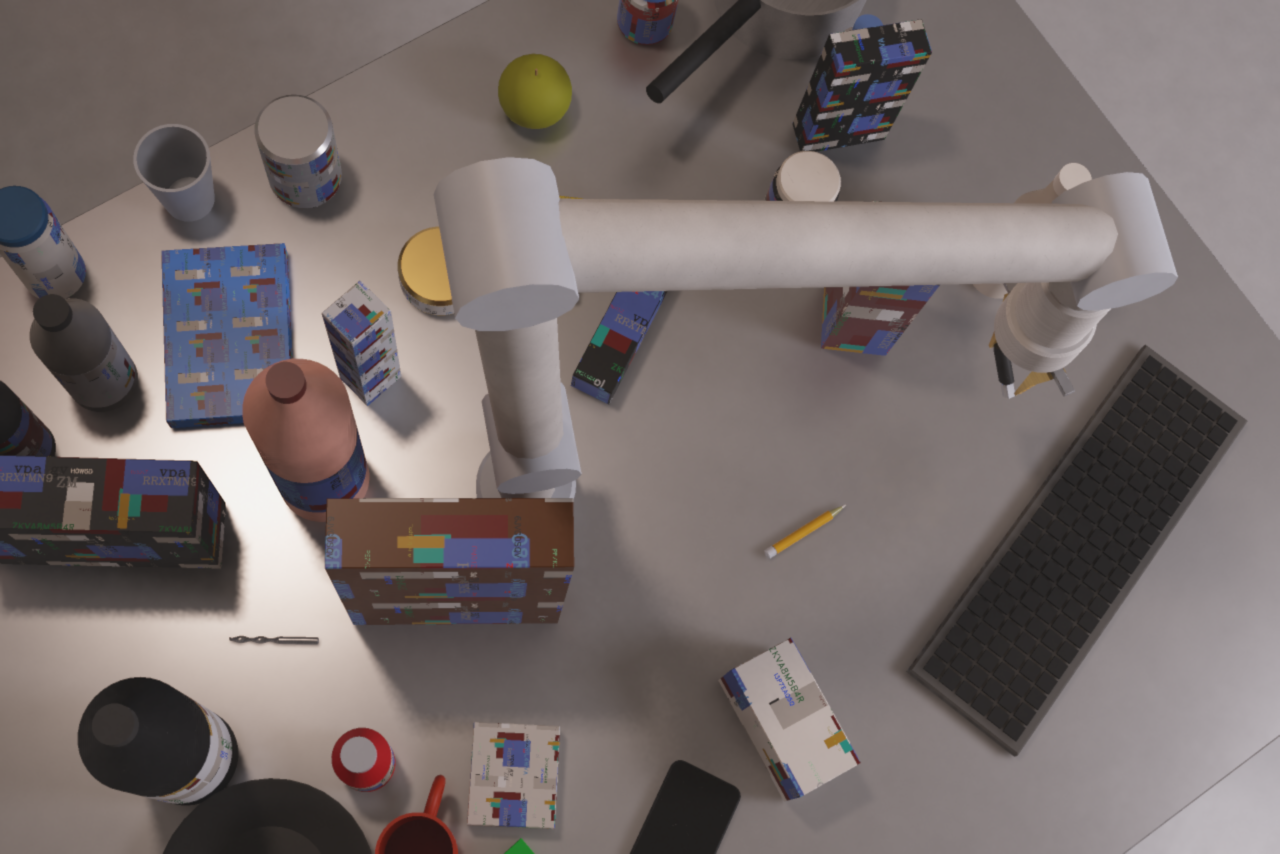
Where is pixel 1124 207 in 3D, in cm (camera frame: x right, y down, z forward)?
(35.0, -15.9, 113.2)

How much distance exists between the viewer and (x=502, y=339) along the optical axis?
3.303 feet

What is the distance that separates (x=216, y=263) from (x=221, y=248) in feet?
0.05

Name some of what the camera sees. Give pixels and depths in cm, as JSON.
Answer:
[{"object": "pen", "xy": [802, 532], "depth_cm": 154.0}, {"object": "cup", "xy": [176, 168], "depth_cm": 156.7}]

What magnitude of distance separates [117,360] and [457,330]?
327 millimetres

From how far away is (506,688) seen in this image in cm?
147.9

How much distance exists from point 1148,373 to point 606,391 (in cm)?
56.5

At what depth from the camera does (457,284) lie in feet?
2.95

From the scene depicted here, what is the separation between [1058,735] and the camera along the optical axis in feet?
4.98

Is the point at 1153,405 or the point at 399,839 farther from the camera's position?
the point at 1153,405

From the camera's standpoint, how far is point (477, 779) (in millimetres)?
1426

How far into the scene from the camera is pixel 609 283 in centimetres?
94.3

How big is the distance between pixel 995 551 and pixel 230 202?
84.5 cm

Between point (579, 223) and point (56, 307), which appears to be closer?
point (579, 223)

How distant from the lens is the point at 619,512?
1537 mm

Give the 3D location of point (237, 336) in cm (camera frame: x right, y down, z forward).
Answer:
(-39.2, -8.8, 152.3)

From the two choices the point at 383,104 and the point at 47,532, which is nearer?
the point at 47,532

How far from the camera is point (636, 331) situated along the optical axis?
61.10 inches
